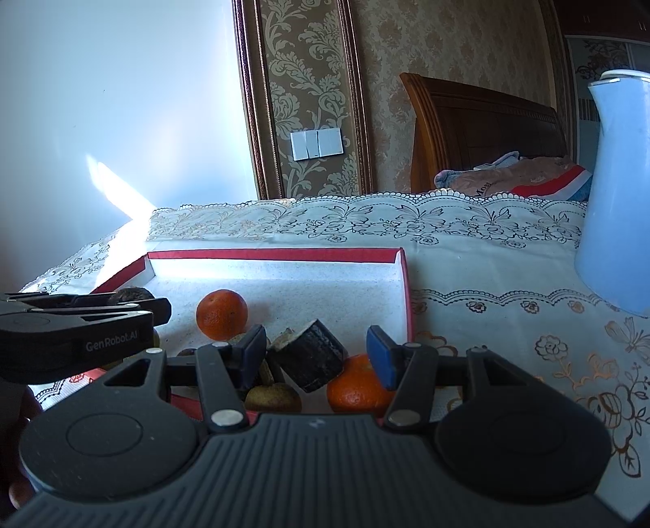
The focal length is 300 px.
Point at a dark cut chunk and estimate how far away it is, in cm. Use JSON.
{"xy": [311, 355], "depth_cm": 13.7}
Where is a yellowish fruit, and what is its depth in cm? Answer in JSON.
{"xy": [272, 396], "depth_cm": 14.2}
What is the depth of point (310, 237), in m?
0.426
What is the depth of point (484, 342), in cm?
19.3
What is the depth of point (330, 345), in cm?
13.9
